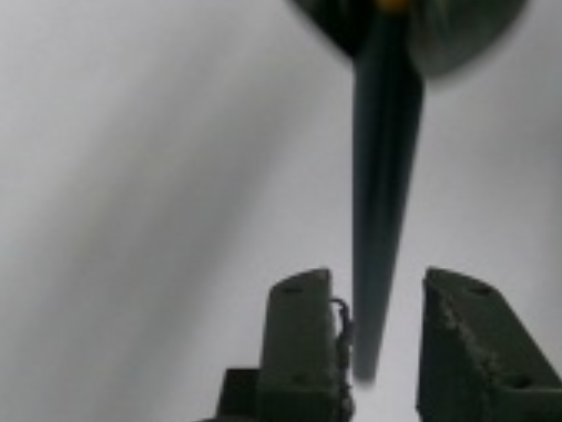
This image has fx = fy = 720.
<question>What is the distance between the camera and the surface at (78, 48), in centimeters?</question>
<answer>29.4</answer>
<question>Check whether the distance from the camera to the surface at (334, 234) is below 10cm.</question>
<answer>No.</answer>
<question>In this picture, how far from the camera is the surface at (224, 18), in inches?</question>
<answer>12.2</answer>
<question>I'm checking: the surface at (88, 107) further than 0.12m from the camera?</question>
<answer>Yes.</answer>
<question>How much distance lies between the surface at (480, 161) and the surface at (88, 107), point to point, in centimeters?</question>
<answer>14.5</answer>
